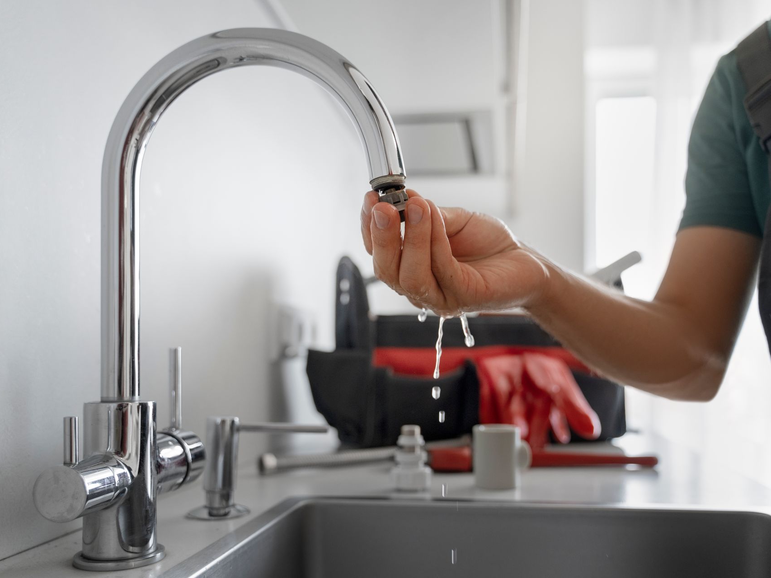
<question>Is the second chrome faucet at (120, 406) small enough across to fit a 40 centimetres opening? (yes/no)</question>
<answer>Yes.</answer>
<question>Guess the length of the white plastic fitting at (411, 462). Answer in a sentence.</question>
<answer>It comes to about 5.9 centimetres.</answer>
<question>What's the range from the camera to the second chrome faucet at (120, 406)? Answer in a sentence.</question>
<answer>The depth is 74.6 centimetres.</answer>
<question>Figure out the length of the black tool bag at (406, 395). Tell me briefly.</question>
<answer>About 35.2 centimetres.</answer>
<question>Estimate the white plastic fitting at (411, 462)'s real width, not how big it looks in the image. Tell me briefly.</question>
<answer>About 2.9 centimetres.</answer>
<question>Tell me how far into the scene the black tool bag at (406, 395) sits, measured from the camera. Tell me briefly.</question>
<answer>Roughly 122.9 centimetres from the viewpoint.</answer>
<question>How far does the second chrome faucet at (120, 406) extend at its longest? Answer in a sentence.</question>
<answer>It's 37.9 centimetres long.</answer>
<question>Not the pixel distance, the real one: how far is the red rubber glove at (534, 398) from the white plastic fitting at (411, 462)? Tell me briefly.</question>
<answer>Approximately 25.9 centimetres.</answer>
